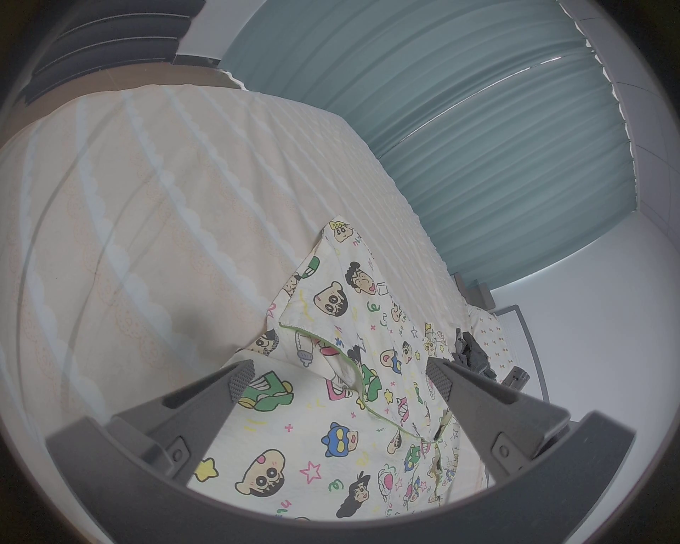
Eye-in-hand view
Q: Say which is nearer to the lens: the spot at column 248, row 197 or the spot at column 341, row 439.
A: The spot at column 341, row 439.
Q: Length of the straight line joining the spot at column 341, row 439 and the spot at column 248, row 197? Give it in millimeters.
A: 303 mm.
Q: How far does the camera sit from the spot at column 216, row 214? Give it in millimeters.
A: 165 mm.
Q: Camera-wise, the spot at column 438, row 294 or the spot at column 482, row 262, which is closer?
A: The spot at column 438, row 294.
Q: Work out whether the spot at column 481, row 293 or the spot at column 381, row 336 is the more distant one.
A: The spot at column 481, row 293.
